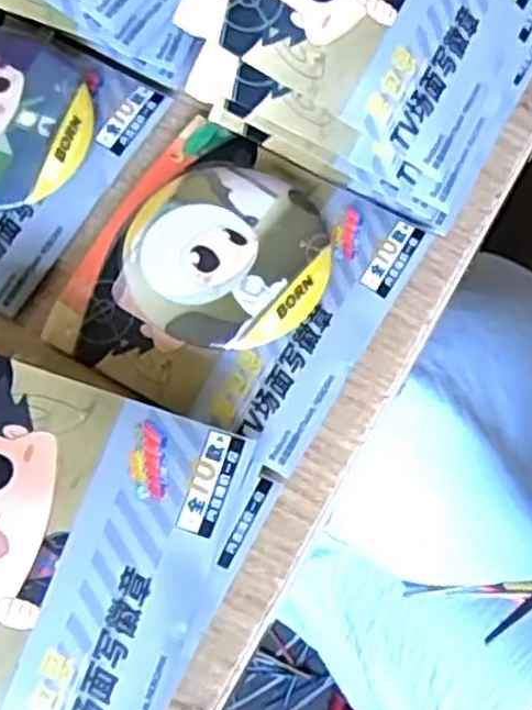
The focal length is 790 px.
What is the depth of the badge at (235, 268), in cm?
22.1
